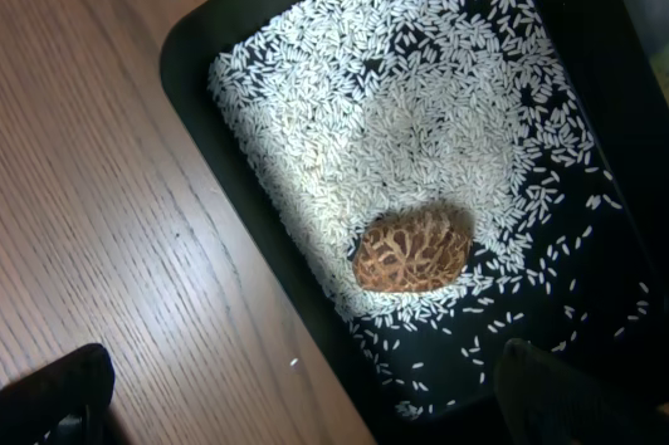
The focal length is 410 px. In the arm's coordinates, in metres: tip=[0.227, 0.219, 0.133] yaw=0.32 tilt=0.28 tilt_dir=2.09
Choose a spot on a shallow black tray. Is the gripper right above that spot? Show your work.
Shallow black tray: pixel (652, 365)
Where the gripper would land: (317, 235)
Offset right in the image ≈ 0.186 m
Offset up in the image ≈ -0.066 m
Image right, in the arm's axes = (cos(yaw), sin(yaw)) = (cos(0.32), sin(0.32)) = (0.949, 0.315)
Image up, in the arm's axes = (-sin(yaw), cos(yaw)) = (-0.315, 0.949)
Move = offset right × image right + offset up × image up = 0.186 × (0.949, 0.315) + (-0.066) × (-0.315, 0.949) = (0.197, -0.004) m
New position = tip + move = (0.227, 0.219) + (0.197, -0.004) = (0.424, 0.215) m
Distance to move = √(0.197² + (-0.004)²) = 0.197 m
Lined up (within 0.02 m)? 0.197 ≥ 0.02, so no
